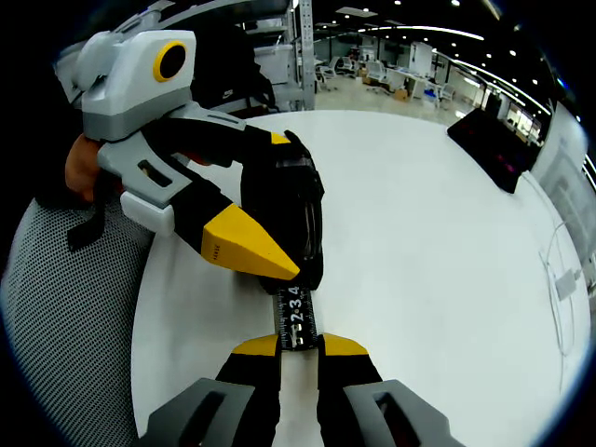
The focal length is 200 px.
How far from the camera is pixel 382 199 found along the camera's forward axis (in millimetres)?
211

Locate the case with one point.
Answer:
(291,209)

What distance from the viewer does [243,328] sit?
135mm

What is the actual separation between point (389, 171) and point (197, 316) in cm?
27.8

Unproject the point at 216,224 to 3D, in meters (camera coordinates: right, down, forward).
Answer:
(-0.040, -0.005, 0.089)

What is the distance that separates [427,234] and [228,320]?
0.207 metres

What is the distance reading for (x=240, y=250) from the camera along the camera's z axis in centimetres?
9.5

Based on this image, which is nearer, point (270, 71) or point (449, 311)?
point (449, 311)

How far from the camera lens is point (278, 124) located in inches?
15.21

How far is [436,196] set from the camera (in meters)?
0.211

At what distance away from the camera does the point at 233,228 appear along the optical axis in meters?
0.094

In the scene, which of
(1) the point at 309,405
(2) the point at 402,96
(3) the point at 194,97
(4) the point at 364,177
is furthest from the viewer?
(2) the point at 402,96

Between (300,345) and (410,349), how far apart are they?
8.7 centimetres

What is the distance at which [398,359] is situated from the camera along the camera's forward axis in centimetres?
11.2

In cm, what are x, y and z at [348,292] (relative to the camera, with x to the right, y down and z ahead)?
(3.9, 4.7, 15.2)

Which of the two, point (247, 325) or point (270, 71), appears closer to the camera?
point (247, 325)

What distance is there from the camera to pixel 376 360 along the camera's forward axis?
0.376 feet

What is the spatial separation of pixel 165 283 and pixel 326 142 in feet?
1.012
